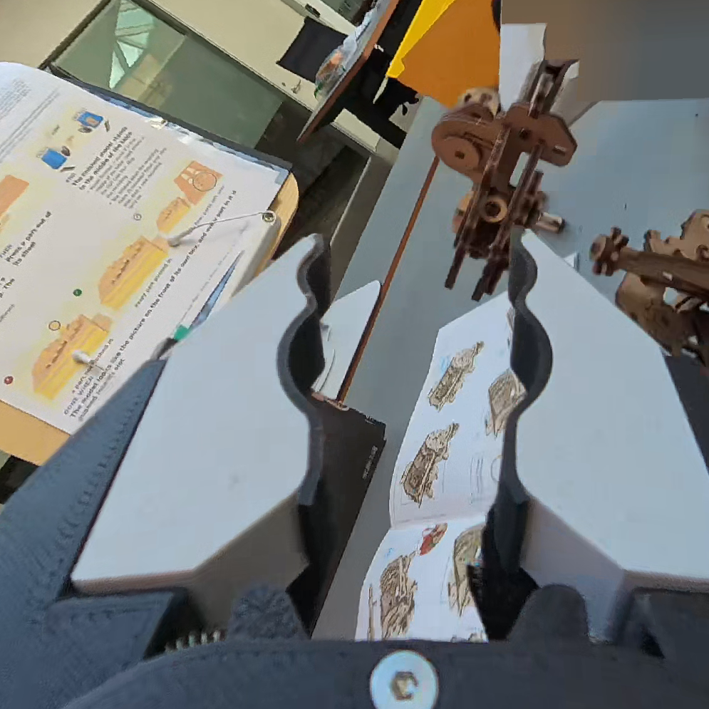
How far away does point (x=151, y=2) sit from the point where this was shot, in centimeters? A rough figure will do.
453 cm
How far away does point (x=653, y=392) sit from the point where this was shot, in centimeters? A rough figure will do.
8 cm
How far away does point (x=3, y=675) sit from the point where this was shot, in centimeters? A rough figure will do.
6 cm
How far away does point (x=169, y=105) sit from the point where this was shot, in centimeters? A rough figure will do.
458 cm
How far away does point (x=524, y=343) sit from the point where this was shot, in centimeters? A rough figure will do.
10 cm
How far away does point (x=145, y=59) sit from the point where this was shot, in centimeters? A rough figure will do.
456 cm
